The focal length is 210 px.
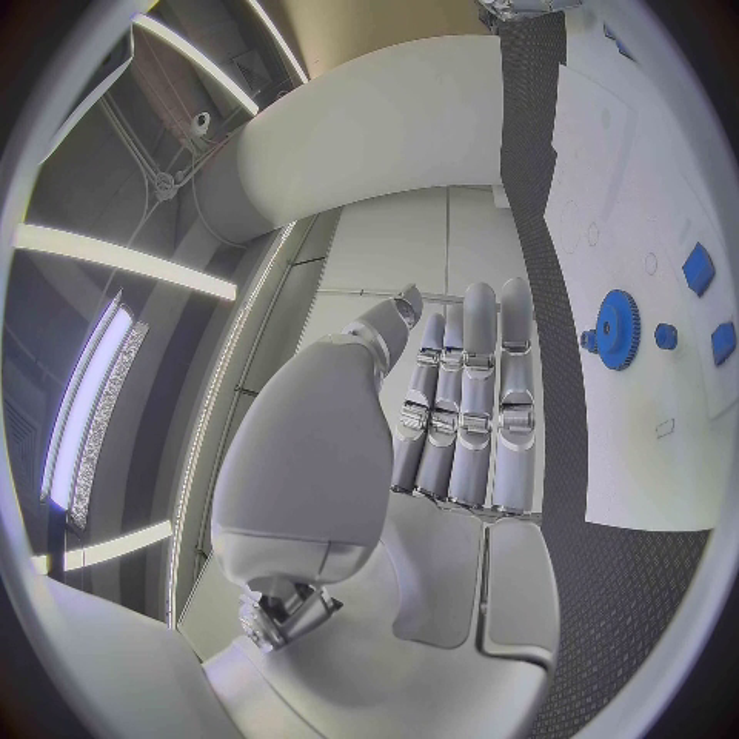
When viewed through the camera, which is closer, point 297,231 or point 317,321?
point 317,321

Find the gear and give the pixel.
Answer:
(619, 327)

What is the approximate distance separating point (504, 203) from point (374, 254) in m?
0.966

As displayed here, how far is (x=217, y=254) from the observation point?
150.8 cm

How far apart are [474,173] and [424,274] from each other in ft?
2.019

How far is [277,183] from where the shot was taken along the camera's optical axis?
3.929 feet

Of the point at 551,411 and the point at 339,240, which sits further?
the point at 339,240

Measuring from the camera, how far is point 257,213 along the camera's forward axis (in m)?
1.389

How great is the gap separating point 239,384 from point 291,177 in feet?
4.429

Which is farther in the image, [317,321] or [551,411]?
[317,321]

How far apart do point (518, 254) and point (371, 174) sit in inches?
39.49

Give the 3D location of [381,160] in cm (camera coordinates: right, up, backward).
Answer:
(4.7, 101.9, -102.8)

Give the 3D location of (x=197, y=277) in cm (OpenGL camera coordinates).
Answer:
(-111.2, 47.6, -100.9)

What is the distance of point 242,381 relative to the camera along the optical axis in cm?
156.9

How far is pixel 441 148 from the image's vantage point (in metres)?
0.889

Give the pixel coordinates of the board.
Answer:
(616,185)

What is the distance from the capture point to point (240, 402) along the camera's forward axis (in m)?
1.519

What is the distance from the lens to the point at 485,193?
1.262m

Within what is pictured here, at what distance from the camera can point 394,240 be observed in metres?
1.317
